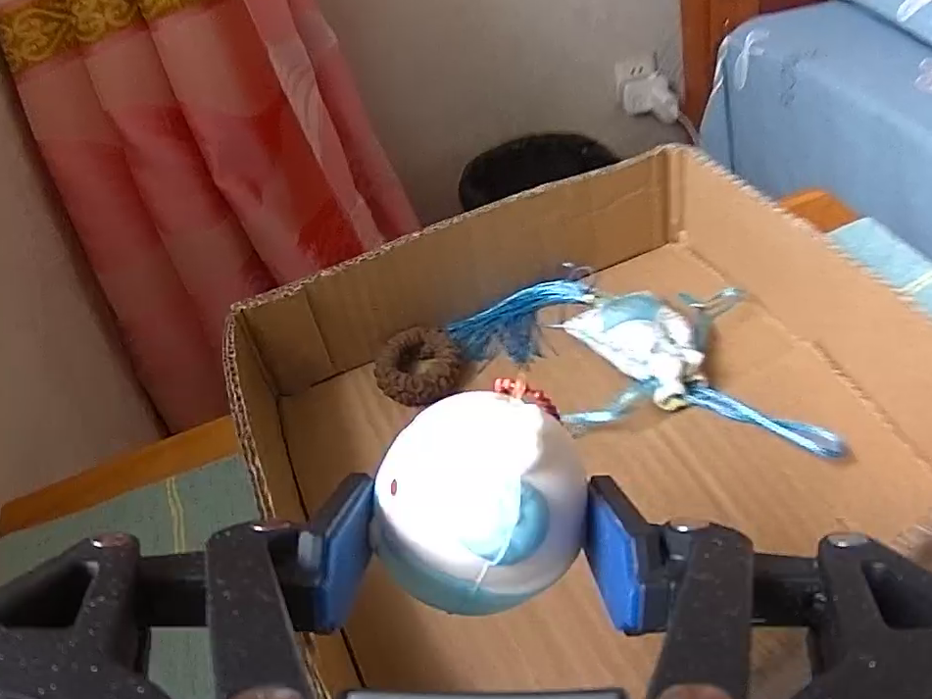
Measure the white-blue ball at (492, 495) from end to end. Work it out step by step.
Physical size: about 4.1 cm
Edges: (377, 554), (576, 454)
Size in pixels = sqrt((576 - 377)^2 + (554 - 454)^2) = 223 px
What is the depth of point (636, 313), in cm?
32.8
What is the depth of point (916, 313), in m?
0.247
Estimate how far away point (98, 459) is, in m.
0.544
